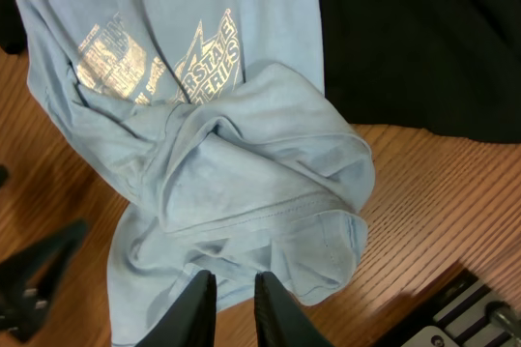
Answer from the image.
sideways offset the black garment at [435, 61] vs gripper
(in metres) Use signs: + is right. Answer: 0.147
Quick one: is the fabric at [180, 97] leftward of the tool tip? Answer: yes
how much further does the gripper need to advance to be level with the fabric at [180, 97]
(in metres) Answer: 0.207
Forward gap along the approach axis between gripper tips and the black garment at [435, 61], in metres? Answer: 0.172
